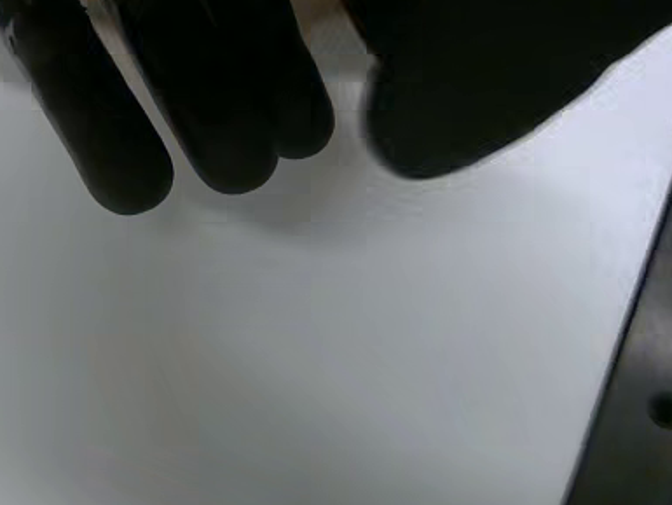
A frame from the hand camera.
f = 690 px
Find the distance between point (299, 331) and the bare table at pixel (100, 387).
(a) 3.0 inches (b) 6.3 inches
a
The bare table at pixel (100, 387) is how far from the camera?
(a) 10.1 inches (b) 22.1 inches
a
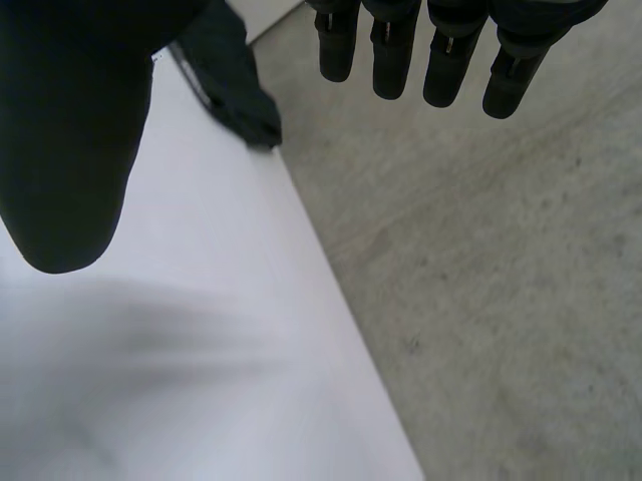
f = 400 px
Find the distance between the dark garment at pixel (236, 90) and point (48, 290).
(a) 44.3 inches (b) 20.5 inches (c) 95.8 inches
b
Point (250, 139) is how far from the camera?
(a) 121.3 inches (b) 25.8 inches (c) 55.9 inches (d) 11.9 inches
b
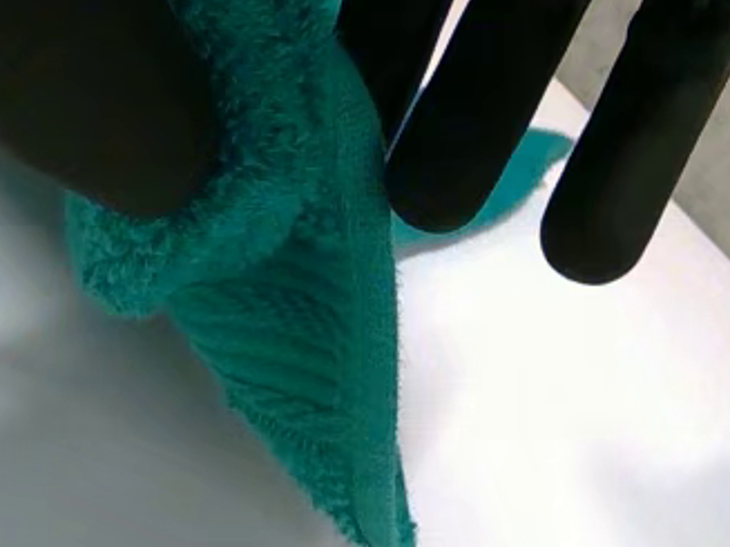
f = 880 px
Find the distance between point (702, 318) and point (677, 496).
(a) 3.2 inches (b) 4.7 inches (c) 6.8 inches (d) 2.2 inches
c
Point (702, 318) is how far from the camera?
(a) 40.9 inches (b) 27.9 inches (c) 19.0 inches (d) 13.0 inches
c
